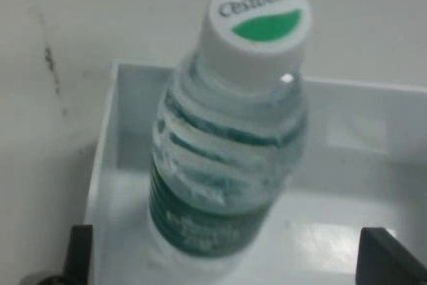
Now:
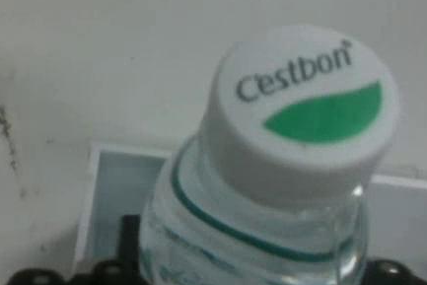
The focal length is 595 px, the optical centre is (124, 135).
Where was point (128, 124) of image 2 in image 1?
[147, 60]
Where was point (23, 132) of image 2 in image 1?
[64, 67]
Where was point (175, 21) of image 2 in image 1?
out of view
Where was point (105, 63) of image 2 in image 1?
[129, 13]
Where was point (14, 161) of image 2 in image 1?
[58, 88]
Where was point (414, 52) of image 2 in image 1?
out of view
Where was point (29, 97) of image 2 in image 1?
[68, 40]
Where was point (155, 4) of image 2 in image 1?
out of view
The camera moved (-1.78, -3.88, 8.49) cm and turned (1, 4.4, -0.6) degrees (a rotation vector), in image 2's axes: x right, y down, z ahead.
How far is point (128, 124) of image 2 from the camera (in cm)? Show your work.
Same point in image 1: (147, 60)
Lens distortion: small
Without the rotation = (147, 60) rotated by (-1, -4.4, 0.6) degrees = (102, 71)
Parallax in y = 71 - 124 = -53 px
Pixels from centre = 71 - 135 = -64 px
Depth = (focal length × move down - pixels from centre × move ahead) / parallax = (595 × (-3.88) - (-64) × 8.49) / (-53) = (-2308.6 - (-543.36)) / (-53) = -1765.24 / (-53) = 33.3 cm
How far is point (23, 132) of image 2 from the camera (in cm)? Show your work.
Same point in image 1: (64, 67)
Lens distortion: small
Without the rotation = (64, 67) rotated by (-1, -4.4, 0.6) degrees = (18, 76)
Parallax in y = 76 - 132 = -56 px
Pixels from centre = 76 - 135 = -59 px
Depth = (focal length × move down - pixels from centre × move ahead) / parallax = (595 × (-3.88) - (-59) × 8.49) / (-56) = (-2308.6 - (-500.91)) / (-56) = -1807.69 / (-56) = 32.3 cm
